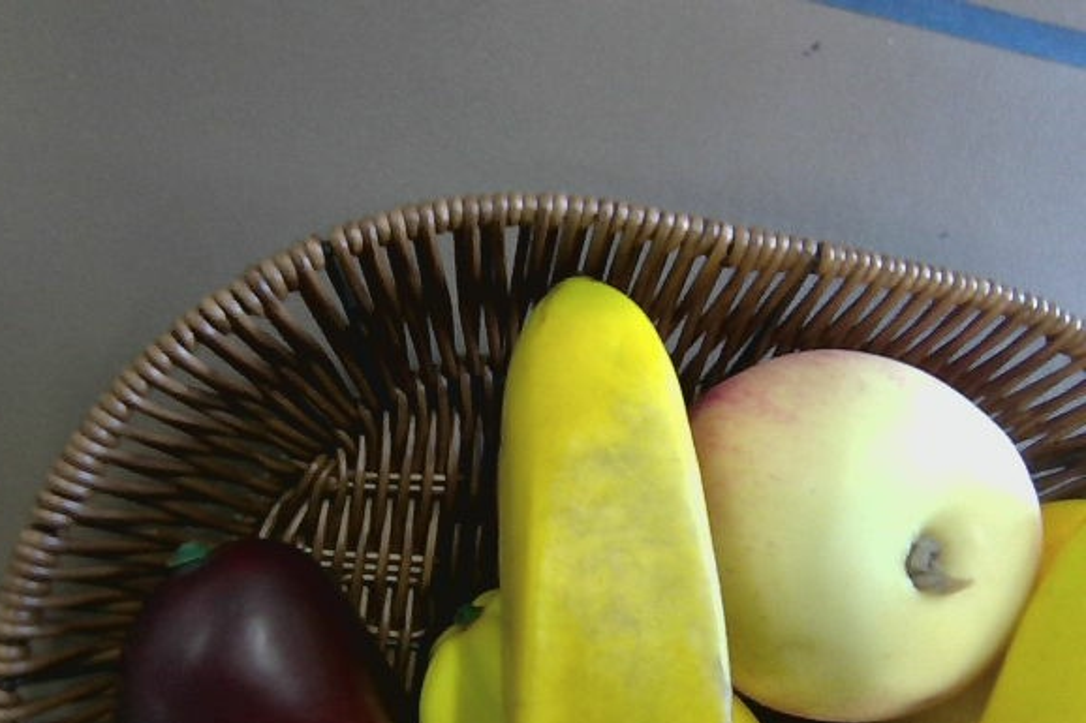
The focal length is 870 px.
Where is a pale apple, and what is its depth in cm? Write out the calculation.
Location: (874, 507)
Opposite edges: (846, 352), (906, 713)
Span in pixels = √((906 - 846)² + (713 - 352)²) = 366 px
Physical span ≈ 7.4 cm
Depth = focal length × physical span / span in pixels = 870 × 7.4 / 366 = 17.6 cm
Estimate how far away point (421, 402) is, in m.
0.217
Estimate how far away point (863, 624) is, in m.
0.165
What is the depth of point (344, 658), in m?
0.177
